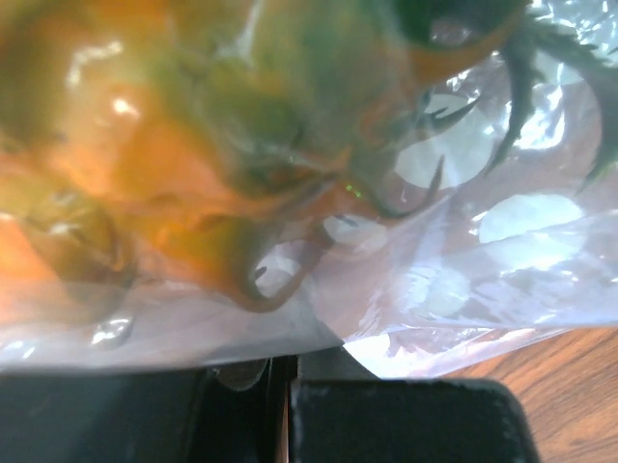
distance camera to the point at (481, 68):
98mm
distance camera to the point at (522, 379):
158mm
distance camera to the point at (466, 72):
99mm
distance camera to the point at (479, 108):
102mm
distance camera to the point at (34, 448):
29mm
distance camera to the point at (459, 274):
128mm
